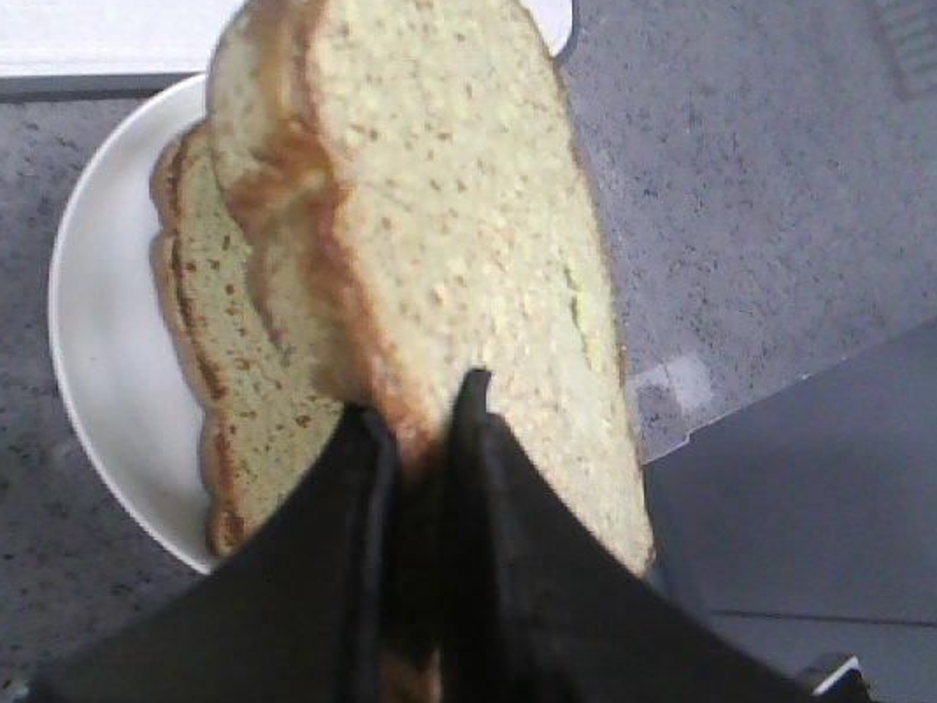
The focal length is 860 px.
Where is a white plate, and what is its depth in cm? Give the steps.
Location: (135, 412)
Endpoints: (125, 119), (133, 517)
Size in pixels = sqrt((133 - 125)^2 + (517 - 119)^2) = 398 px
Real size ≈ 11.7 cm
Distance from the camera = focal length * real size / size in pixels = 860 * 11.7 / 398 = 25.3 cm
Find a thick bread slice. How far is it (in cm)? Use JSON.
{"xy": [404, 183], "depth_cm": 11.9}
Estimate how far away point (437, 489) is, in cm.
11.3
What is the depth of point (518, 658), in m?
0.07
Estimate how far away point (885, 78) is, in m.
0.57
